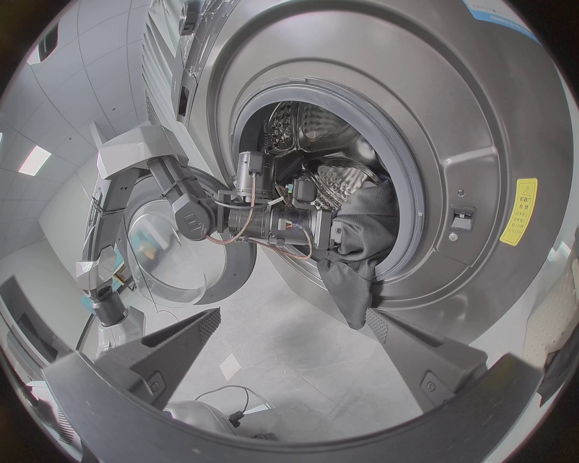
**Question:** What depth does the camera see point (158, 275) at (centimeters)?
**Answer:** 38.7 cm.

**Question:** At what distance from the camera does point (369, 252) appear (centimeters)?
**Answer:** 17.9 cm.

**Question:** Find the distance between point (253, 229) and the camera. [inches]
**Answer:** 8.1 in.

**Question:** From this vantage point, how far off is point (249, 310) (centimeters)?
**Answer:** 67.9 cm.

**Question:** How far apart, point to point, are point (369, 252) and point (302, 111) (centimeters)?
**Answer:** 46.7 cm.

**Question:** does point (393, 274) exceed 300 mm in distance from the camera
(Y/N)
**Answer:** N.

